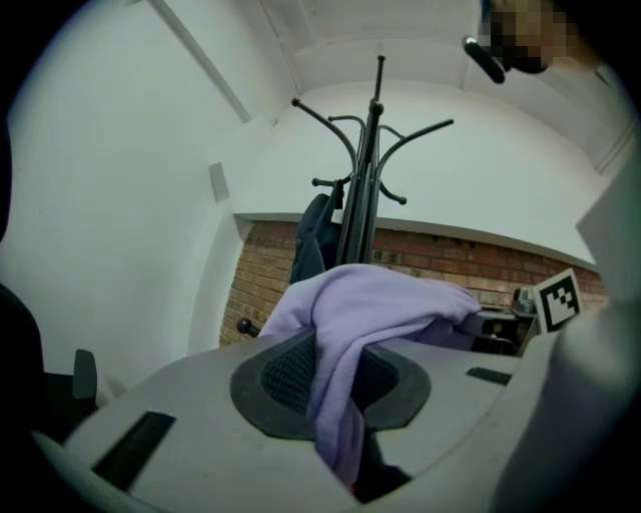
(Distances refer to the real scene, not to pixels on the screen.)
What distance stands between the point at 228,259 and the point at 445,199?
1.109 meters

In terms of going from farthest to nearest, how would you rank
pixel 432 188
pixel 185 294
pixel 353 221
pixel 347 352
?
1. pixel 185 294
2. pixel 432 188
3. pixel 353 221
4. pixel 347 352

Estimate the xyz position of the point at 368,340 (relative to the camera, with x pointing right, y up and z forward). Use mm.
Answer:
(28, -54, 85)

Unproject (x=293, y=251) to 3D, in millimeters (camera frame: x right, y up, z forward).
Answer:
(-146, 14, 764)

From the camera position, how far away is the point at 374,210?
9.46 inches

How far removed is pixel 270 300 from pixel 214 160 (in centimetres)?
88.7

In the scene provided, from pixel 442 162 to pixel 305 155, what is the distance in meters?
0.693

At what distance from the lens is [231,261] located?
832 millimetres

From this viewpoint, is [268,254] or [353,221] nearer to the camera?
[353,221]

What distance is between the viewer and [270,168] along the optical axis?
0.818 meters

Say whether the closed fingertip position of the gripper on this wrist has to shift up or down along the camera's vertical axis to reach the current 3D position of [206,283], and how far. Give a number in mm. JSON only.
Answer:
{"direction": "down", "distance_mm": 101}

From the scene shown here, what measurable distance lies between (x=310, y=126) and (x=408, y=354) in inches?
48.43

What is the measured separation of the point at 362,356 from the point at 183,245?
94.7cm

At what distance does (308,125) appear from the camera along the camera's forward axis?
868 millimetres

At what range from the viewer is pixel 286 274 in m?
0.739

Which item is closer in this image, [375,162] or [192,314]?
[375,162]

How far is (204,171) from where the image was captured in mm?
682

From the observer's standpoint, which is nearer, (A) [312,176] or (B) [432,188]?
(B) [432,188]

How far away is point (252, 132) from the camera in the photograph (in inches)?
34.55

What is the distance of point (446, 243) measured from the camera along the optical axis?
0.550m

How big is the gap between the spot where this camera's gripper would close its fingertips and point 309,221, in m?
0.192

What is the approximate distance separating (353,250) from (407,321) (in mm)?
144

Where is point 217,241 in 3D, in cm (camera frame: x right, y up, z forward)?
(-58.2, 7.1, 74.3)

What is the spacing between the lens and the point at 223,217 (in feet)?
2.501

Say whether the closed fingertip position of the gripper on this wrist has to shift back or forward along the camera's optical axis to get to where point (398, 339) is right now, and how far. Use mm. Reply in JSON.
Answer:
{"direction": "back", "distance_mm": 25}

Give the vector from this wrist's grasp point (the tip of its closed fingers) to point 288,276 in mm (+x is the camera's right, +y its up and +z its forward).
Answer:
(-174, -53, 622)

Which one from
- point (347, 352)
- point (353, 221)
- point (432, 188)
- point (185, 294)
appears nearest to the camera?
point (347, 352)
